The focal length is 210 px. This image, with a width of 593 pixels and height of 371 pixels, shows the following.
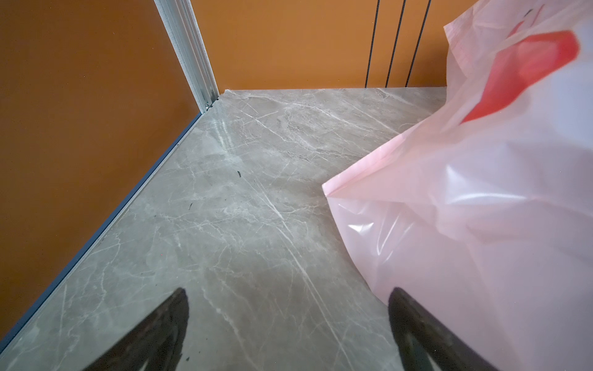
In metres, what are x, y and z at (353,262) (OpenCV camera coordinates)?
(0.055, 0.066, 0.181)

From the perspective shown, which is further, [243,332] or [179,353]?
[243,332]

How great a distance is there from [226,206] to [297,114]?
0.20m

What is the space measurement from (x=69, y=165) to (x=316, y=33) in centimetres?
40.3

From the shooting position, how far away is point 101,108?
270 mm

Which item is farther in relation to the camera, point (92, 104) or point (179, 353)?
point (92, 104)

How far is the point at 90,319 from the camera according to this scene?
6.69 inches

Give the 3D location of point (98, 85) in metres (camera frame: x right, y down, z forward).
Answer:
(-0.247, -0.117, 0.266)

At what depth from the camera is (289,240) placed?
7.90 inches

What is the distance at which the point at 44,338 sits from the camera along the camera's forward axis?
0.537 feet

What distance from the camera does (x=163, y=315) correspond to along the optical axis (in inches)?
2.99

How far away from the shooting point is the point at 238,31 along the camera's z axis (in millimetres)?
390

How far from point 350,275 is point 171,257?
168mm

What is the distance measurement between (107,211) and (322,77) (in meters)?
0.41

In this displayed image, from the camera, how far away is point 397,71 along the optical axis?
15.02 inches

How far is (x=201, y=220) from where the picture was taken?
0.23 m

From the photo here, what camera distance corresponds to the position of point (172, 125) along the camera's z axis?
377 mm

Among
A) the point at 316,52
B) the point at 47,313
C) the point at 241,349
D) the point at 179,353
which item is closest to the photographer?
the point at 179,353

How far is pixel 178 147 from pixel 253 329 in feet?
0.89

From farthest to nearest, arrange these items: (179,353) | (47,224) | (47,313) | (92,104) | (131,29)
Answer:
1. (131,29)
2. (92,104)
3. (47,224)
4. (47,313)
5. (179,353)

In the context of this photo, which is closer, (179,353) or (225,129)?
(179,353)

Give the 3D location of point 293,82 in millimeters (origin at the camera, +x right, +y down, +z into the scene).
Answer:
(7, -196, 431)

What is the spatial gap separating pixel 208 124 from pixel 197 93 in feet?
0.41
